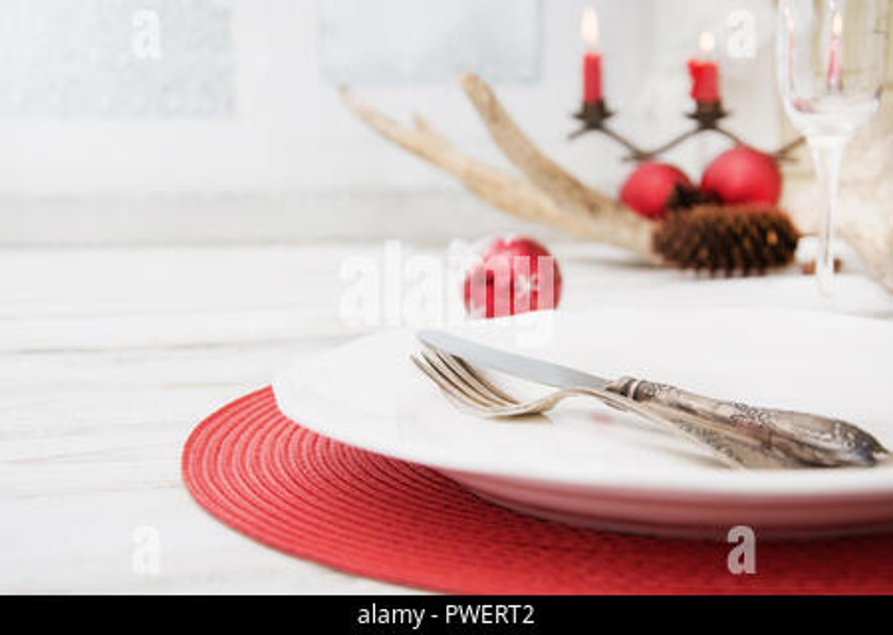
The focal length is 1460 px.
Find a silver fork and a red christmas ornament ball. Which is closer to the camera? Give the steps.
Silver fork: at (673, 419), depth ≈ 60.3 cm
Red christmas ornament ball: at (512, 278), depth ≈ 93.7 cm
Depths: 60.3 < 93.7
Closer: silver fork
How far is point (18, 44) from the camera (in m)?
1.433
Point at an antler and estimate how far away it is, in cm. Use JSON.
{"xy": [509, 189], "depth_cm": 115.1}
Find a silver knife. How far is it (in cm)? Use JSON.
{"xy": [691, 409], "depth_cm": 60.8}
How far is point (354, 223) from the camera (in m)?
1.512
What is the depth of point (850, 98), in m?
0.913
